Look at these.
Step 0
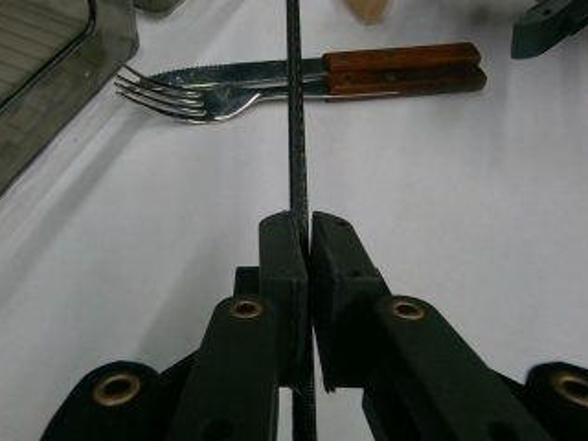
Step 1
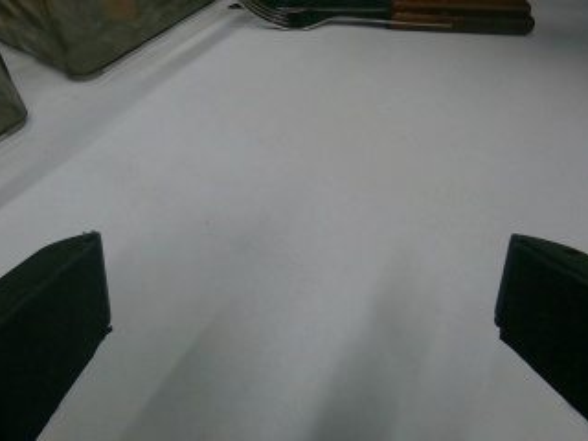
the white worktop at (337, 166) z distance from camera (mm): 180
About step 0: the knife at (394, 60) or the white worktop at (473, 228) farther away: knife
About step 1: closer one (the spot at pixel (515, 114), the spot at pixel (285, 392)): spot at pixel (285, 392)
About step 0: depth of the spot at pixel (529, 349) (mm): 163
